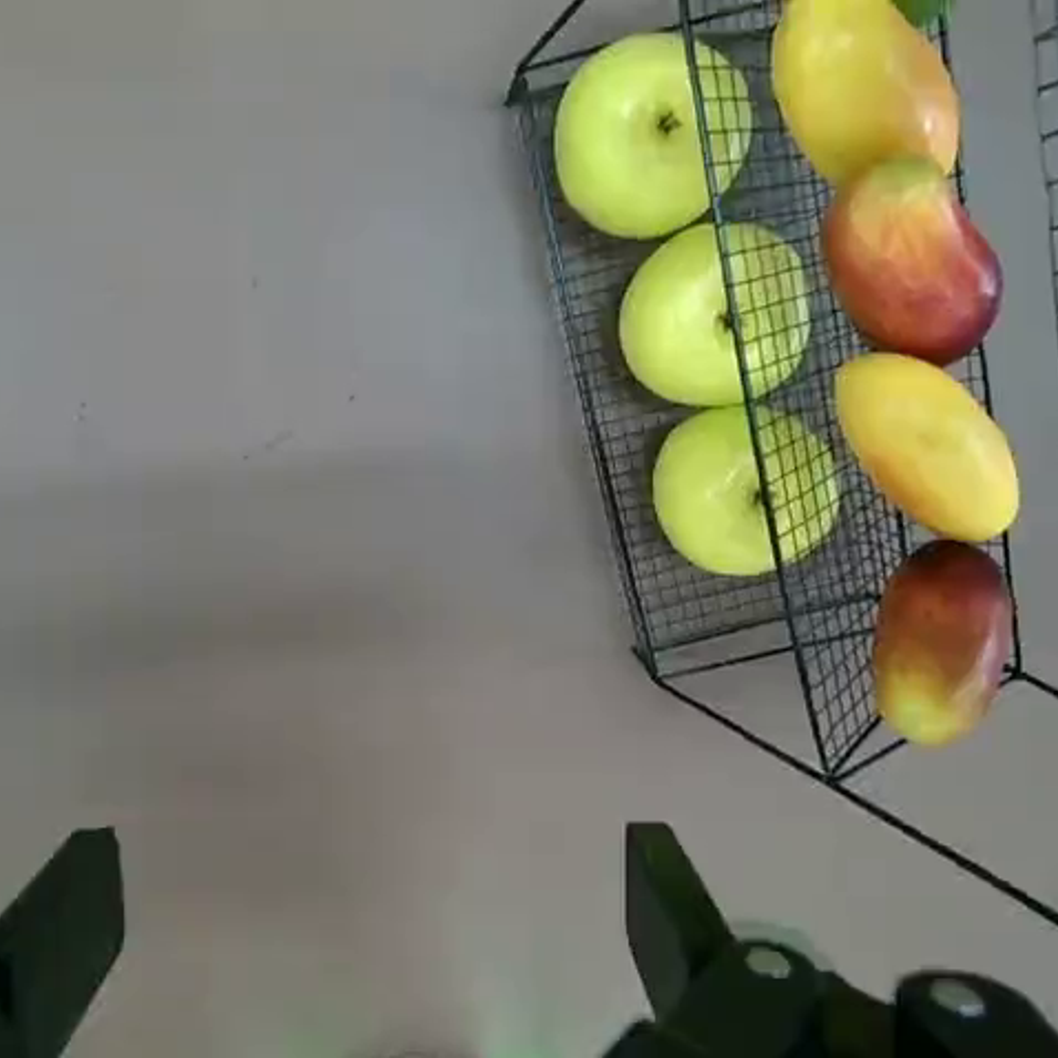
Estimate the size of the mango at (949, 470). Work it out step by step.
Real span ≈ 11.2 cm
Opposite edges: (856, 359), (1002, 534)
Span in pixels = √((1002 − 856)² + (534 − 359)²) = 228 px
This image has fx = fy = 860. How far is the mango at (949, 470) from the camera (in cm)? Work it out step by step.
Distance = focal length × real span / span in pixels = 860 × 11.2 / 228 = 42.2 cm
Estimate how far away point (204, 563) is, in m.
0.619
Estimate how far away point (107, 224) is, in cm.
57.6
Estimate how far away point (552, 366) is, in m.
0.592
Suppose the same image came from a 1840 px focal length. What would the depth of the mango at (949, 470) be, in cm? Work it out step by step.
Distance = focal length × real span / span in pixels = 1840 × 11.2 / 228 = 90.4 cm
